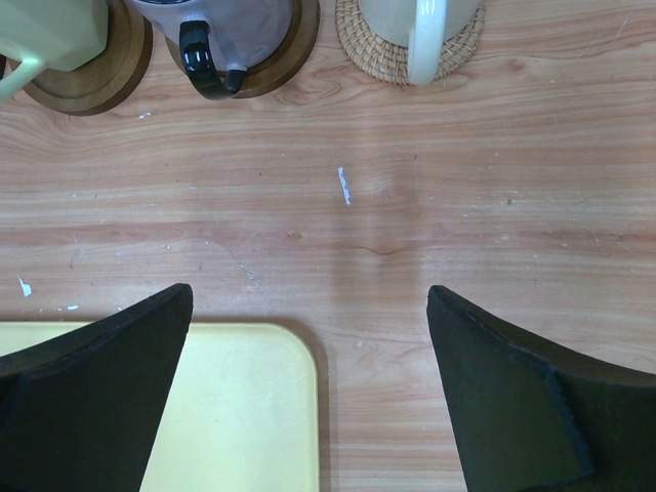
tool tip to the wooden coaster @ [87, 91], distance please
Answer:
0.251 m
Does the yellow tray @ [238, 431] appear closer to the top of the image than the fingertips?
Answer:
no
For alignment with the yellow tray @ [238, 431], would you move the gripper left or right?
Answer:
left
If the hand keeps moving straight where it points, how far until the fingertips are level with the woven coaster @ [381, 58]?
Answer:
0.181 m
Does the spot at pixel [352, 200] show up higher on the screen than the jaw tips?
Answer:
yes
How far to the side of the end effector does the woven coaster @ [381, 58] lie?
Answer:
0.044 m to the right
